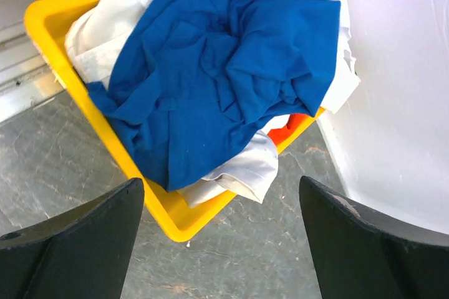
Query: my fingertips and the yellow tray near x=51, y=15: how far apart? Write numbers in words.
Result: nineteen centimetres
